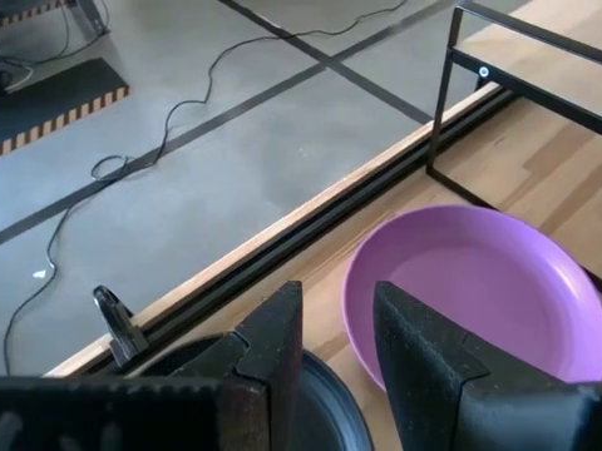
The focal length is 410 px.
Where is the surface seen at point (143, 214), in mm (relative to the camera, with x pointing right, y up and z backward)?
(-625, 43, -1621)

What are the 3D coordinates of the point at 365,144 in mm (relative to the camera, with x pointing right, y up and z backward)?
(279, 348, -1749)

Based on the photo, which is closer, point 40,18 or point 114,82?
point 114,82

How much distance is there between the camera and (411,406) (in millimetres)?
78

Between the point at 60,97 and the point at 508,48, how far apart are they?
96.39 inches

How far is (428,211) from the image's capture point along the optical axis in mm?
372

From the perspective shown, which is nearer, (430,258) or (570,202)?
(430,258)

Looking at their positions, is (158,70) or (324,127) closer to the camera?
(324,127)

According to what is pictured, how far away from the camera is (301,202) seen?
1.581 metres

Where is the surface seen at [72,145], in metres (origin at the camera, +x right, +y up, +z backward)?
(-1.086, 0.379, -1.934)

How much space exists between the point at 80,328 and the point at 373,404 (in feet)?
4.298

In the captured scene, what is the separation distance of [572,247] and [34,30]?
3.305m

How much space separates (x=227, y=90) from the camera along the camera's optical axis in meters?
2.103

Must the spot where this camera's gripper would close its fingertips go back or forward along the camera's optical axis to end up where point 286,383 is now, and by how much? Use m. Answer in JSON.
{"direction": "back", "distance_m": 0.037}

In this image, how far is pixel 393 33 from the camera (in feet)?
7.634

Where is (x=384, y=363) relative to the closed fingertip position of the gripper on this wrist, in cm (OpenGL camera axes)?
(0.8, -1.2, 1.6)

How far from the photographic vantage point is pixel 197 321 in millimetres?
355

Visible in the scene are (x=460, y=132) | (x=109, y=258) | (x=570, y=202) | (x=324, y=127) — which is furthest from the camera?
(x=324, y=127)

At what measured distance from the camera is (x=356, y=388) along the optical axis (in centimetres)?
30.9

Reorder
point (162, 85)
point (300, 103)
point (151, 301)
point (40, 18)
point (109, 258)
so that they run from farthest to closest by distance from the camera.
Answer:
point (40, 18)
point (162, 85)
point (300, 103)
point (109, 258)
point (151, 301)

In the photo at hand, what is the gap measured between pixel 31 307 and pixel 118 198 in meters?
0.519

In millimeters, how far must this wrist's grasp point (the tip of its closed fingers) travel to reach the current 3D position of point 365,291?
243

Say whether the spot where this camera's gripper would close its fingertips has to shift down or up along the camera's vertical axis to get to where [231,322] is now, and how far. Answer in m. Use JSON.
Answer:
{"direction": "down", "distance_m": 0.064}

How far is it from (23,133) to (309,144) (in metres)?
1.445

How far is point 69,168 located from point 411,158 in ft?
5.996

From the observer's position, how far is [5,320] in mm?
1384

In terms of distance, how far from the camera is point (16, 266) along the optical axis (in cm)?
152.4
